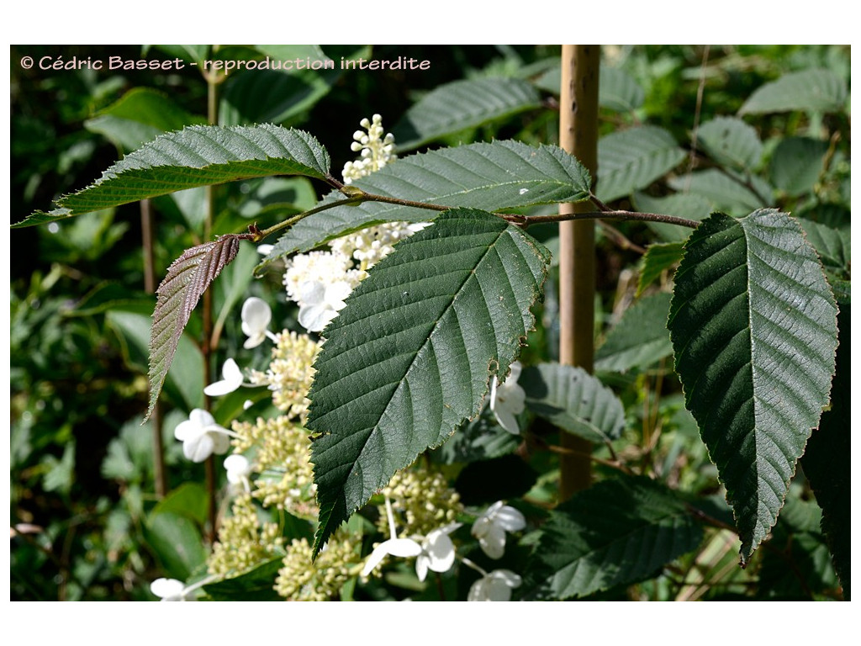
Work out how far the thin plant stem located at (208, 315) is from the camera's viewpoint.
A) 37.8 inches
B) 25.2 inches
B) 25.2 inches
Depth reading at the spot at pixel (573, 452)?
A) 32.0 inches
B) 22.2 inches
B) 22.2 inches
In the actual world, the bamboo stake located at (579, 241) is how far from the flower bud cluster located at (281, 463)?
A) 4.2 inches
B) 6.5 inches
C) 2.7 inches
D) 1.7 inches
B) 6.5 inches
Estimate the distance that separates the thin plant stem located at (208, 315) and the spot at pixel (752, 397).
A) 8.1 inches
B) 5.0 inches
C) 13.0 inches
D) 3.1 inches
C) 13.0 inches
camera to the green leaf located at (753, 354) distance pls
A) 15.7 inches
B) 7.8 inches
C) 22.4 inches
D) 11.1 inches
A) 15.7 inches
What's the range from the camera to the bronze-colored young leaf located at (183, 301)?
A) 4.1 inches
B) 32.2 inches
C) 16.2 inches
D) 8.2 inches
C) 16.2 inches
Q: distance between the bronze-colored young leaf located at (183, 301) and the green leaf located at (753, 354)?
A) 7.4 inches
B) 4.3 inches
A) 7.4 inches
